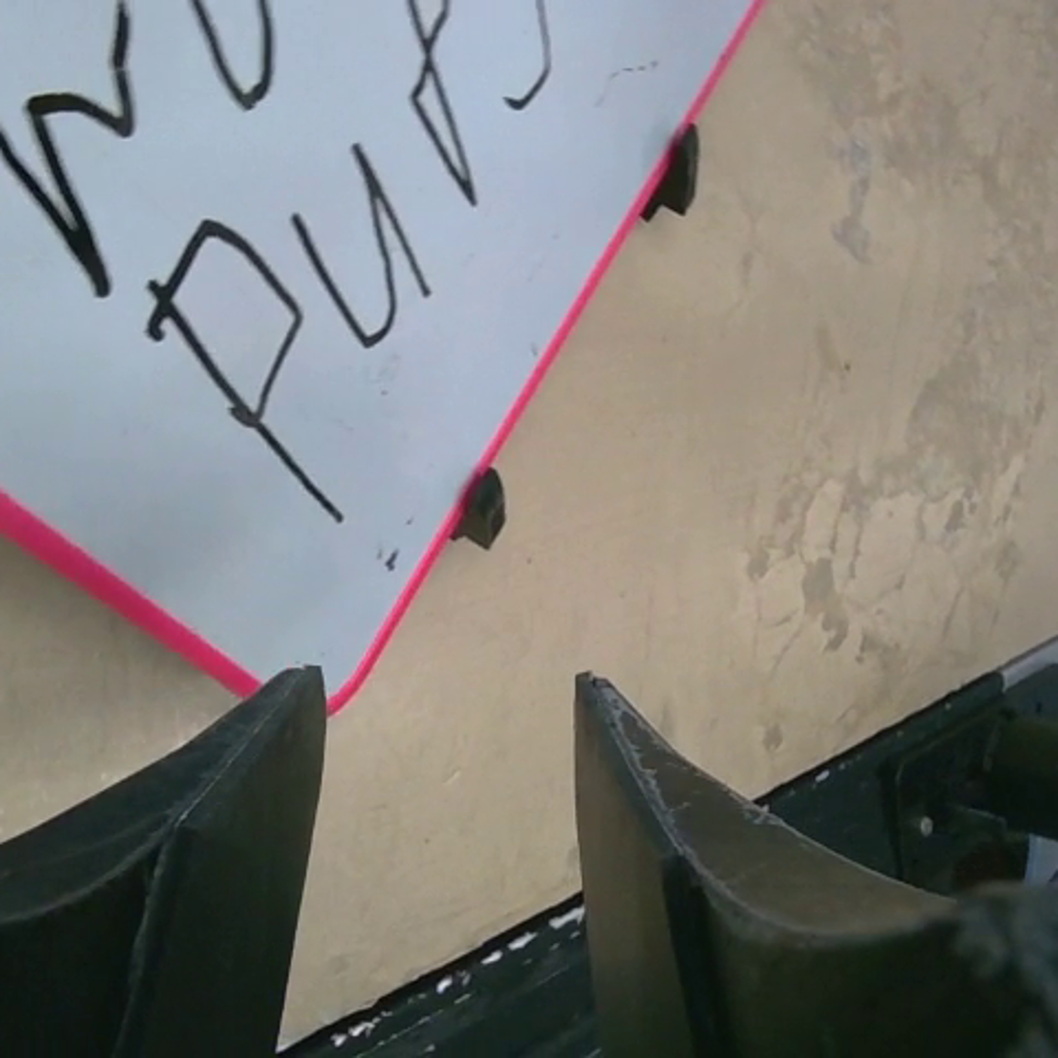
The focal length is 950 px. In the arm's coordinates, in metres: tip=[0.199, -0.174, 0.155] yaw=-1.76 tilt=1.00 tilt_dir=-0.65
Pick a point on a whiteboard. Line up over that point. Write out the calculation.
Whiteboard: pixel (166, 252)
Going straight down, the gripper lands at: (245, 646)
Offset right in the image ≈ -0.032 m
Offset up in the image ≈ 0.073 m
Image right, in the arm's axes = (cos(yaw), sin(yaw)) = (cos(-1.76), sin(-1.76)) = (-0.188, -0.982)
Image up, in the arm's axes = (-sin(yaw), cos(yaw)) = (0.982, -0.188)
Move = offset right * image right + offset up * image up = -0.032 * (-0.188, -0.982) + 0.073 * (0.982, -0.188) = (0.078, 0.018) m
Target = tip + move = (0.199, -0.174) + (0.078, 0.018) = (0.277, -0.156) m
Length of the move = sqrt(0.078^2 + 0.018^2) = 0.080 m
Lined up to begin with (within 0.02 m)? 0.080 >= 0.02, so no
